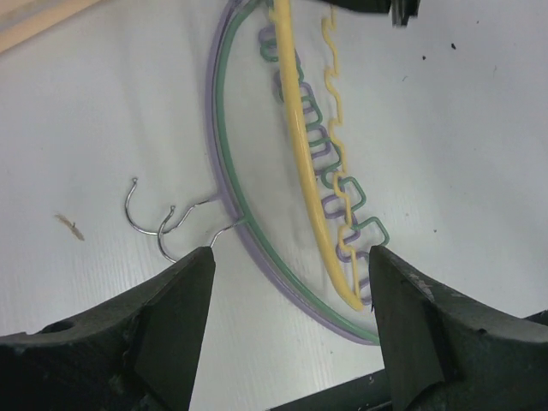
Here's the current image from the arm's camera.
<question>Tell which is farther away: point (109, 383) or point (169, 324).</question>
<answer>point (169, 324)</answer>
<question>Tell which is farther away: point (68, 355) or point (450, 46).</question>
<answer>point (450, 46)</answer>
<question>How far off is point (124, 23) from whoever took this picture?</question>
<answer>That's 35.3 cm.</answer>
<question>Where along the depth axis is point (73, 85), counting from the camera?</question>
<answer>Maybe 33.7 cm.</answer>
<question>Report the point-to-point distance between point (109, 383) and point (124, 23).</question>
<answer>36.8 cm or so.</answer>
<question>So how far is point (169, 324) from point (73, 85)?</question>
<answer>It comes to 31.5 cm.</answer>
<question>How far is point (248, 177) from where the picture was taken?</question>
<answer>36.5 cm or so.</answer>
